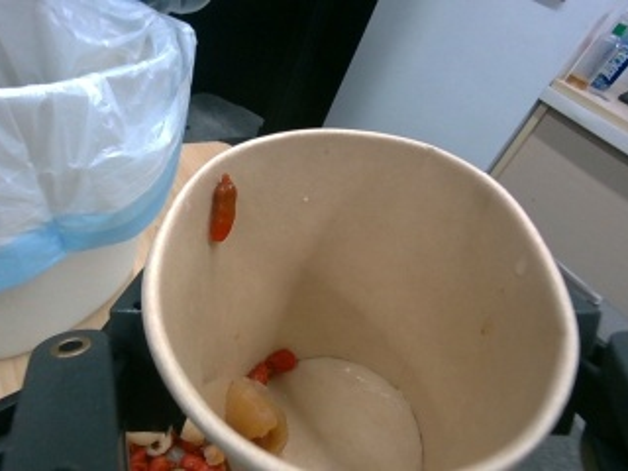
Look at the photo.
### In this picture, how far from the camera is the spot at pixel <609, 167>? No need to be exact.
approx. 117 cm

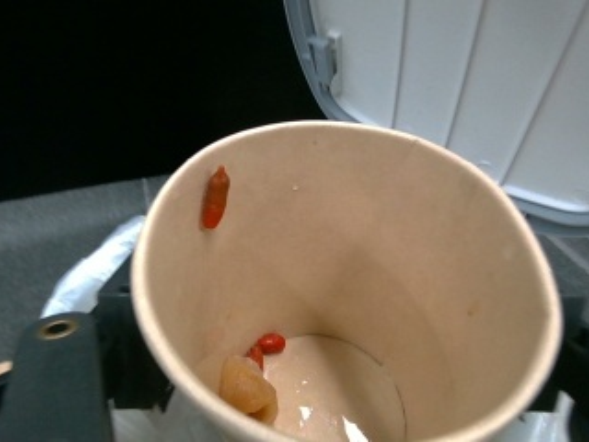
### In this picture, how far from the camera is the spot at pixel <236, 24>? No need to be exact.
approx. 112 cm

